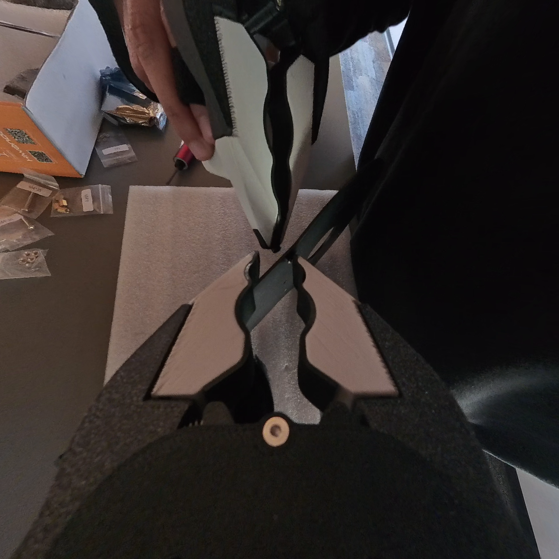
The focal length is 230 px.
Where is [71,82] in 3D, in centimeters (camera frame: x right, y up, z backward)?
(-23.3, 22.0, -26.3)

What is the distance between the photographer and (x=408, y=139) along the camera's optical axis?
0.618 ft

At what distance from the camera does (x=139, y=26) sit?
105 mm

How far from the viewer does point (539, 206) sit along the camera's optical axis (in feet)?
0.385

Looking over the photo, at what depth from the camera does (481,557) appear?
3.7cm

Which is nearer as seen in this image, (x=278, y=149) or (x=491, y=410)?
(x=278, y=149)

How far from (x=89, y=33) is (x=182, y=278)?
0.324m

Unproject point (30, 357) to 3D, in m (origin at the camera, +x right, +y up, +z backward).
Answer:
(-0.235, -0.074, -0.221)

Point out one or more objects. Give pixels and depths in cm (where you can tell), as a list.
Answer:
- white foam sheet [181,242]: 28.0 cm
- thin black round plate [266,293]

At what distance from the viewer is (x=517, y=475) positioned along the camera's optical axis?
117.2 cm

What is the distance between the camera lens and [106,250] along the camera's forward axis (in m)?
0.265

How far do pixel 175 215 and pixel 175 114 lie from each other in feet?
0.599

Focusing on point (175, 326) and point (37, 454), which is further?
point (37, 454)

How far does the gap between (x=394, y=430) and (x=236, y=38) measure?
0.150 meters

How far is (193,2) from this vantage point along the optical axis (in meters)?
0.085

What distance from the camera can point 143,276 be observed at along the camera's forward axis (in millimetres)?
260

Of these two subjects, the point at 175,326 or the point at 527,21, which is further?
the point at 527,21
